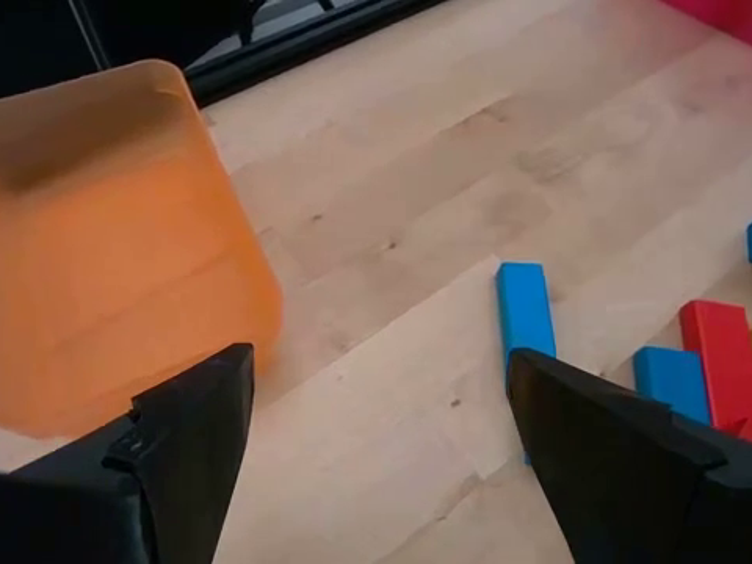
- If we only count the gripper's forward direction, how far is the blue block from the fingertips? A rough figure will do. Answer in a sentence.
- The fingertips would draw even with the blue block after a forward move of 6 inches.
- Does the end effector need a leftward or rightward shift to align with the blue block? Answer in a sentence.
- In this image, the blue block sits on the gripper's right.
